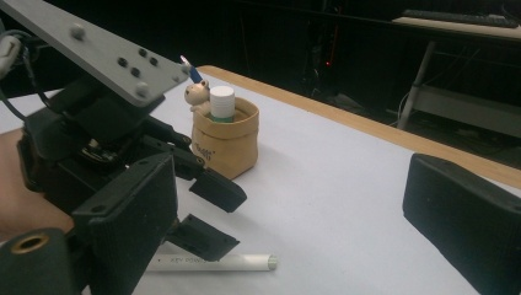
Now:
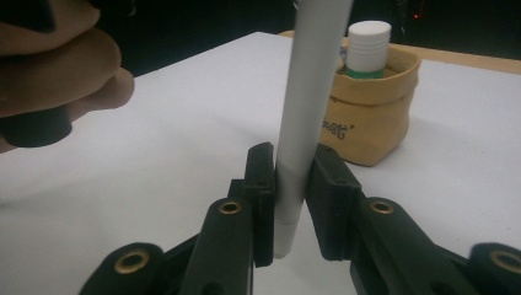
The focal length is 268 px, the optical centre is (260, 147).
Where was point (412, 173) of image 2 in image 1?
[254, 186]
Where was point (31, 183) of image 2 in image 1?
out of view
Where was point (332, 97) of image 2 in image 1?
[202, 132]
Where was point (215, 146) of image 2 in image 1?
hidden
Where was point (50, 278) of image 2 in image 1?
out of view
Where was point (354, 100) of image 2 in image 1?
[213, 134]
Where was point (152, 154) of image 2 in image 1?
hidden
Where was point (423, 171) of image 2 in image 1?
[261, 184]
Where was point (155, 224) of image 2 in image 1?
hidden
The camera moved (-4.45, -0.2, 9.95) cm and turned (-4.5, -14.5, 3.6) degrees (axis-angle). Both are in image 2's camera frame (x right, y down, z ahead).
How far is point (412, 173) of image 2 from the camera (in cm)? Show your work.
Same point in image 1: (254, 186)
Lens distortion: small
Without the rotation = (254, 186) rotated by (4.5, 14.5, -3.6) degrees = (325, 164)
Shift in x = 325 - 412 = -87 px
Pixels from centre = 325 - 260 = 65 px
Depth = (focal length * move right - pixels from centre * move ahead) / shift = (268 * (-4.45) - 65 * 9.95) / (-87) = (-1192.6 - 646.75) / (-87) = -1839.35 / (-87) = 21.1 cm
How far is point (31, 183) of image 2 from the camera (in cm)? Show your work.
Same point in image 1: out of view, so can't triangulate
Depth by eye ~ 26.9 cm
